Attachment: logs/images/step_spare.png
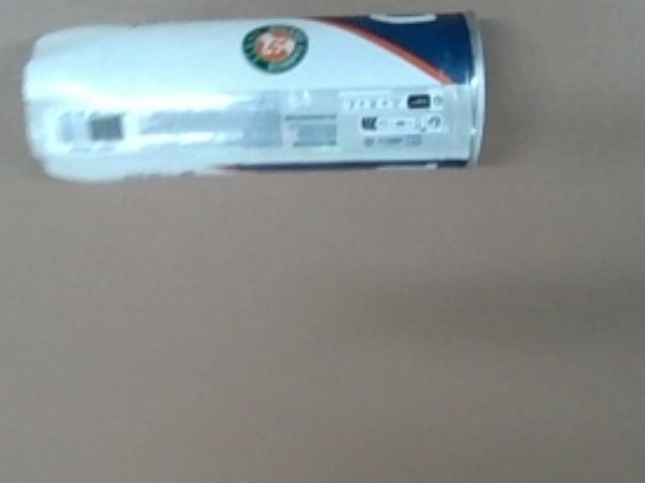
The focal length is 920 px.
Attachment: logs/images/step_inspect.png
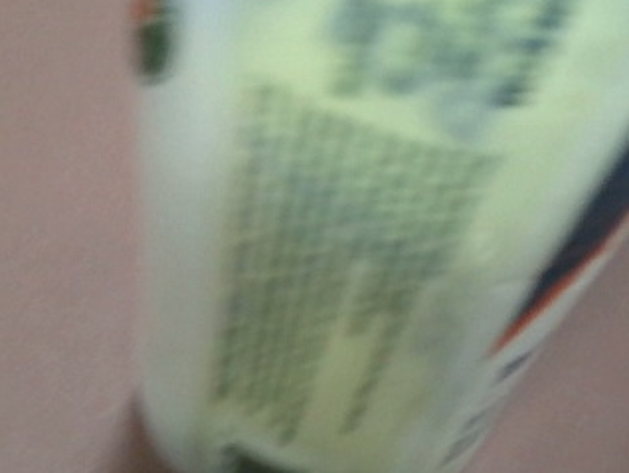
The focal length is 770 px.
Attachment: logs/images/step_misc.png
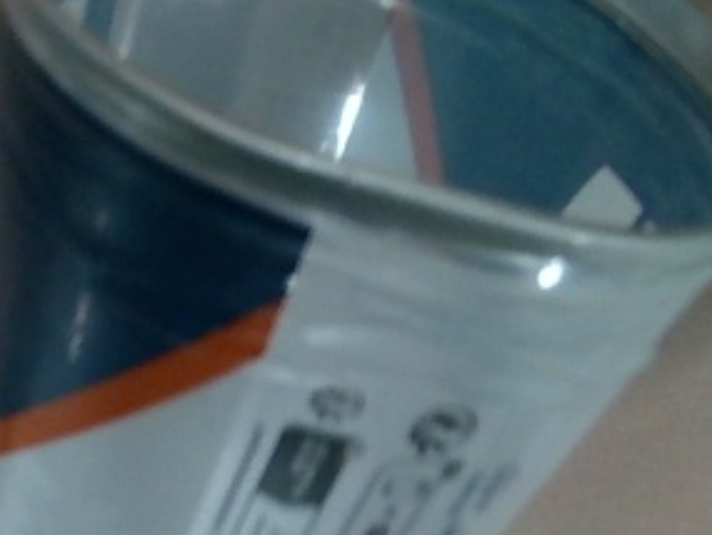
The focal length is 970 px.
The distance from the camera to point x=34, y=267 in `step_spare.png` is 0.497 m.
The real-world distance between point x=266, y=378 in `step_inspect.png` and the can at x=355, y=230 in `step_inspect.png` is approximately 0.033 m.
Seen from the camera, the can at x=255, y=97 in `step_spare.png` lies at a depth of 0.408 m.
